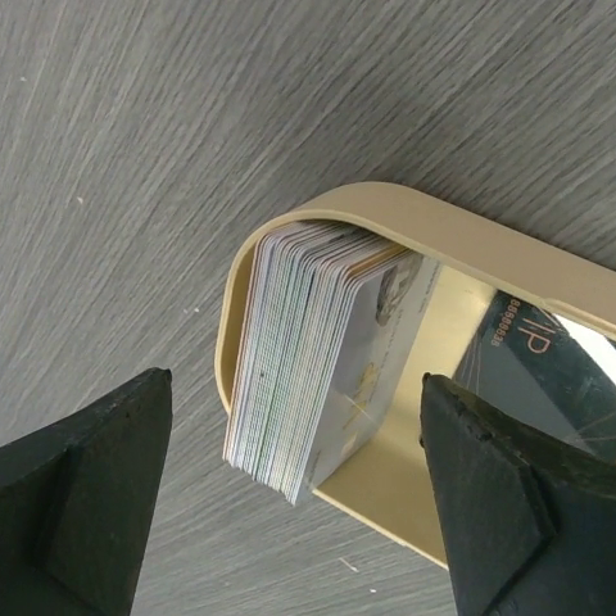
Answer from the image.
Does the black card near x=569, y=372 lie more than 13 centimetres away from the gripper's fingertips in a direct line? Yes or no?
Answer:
no
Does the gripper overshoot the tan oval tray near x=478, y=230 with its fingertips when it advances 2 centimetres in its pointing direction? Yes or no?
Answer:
no
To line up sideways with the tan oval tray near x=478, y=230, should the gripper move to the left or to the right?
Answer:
right
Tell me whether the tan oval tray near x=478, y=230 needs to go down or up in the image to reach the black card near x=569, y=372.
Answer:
down
